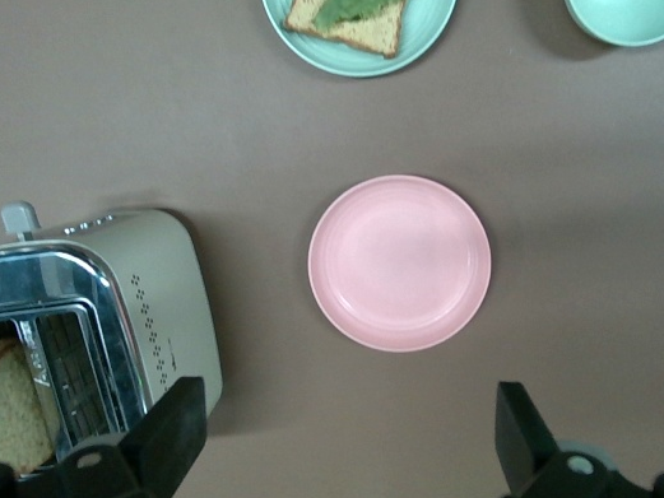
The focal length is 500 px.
Determine how far the end effector tips are from the pink plate at [399, 263]. I need it in millimetres. Answer in JSON.
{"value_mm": 392}

Estimate the straight-line distance from the gripper tips to the bread slice at [7, 401]. I need it in millimetres. Answer in JSON.
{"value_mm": 378}

How far forward until the jaws are level with the toaster at [106, 319]? I need it in millimetres. Answer in JSON.
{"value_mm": 224}

